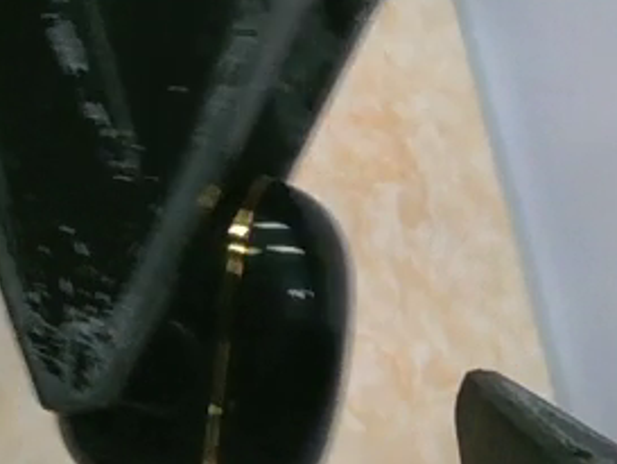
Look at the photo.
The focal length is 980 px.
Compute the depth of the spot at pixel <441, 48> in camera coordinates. about 644 mm
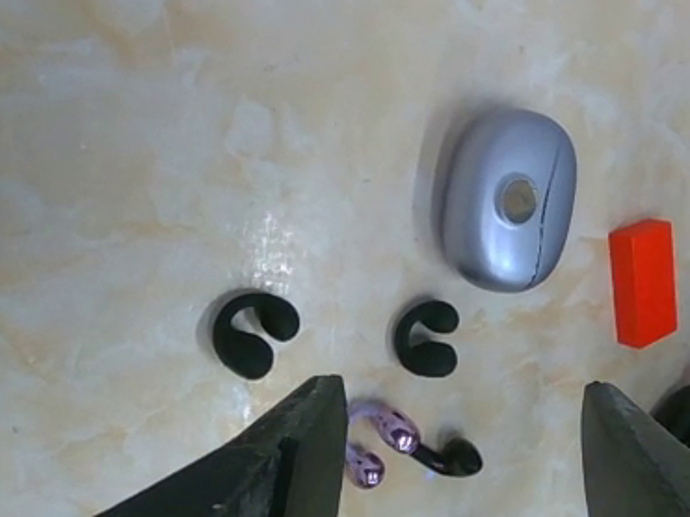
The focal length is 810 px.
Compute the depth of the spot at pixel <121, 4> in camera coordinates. about 225 mm
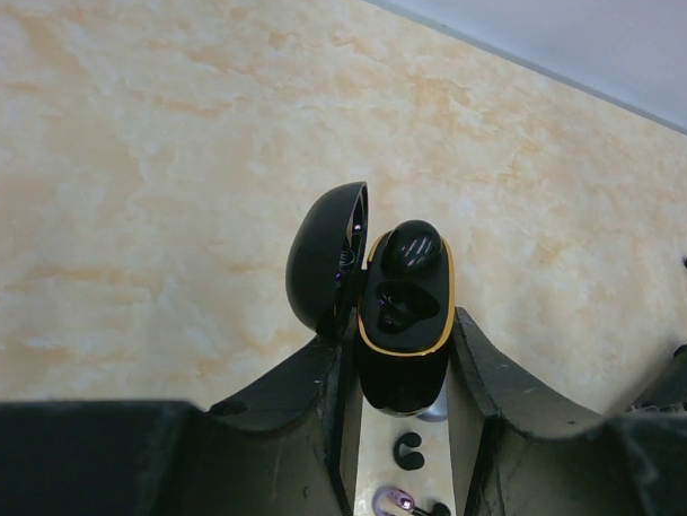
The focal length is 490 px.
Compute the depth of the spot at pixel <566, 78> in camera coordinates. about 657 mm
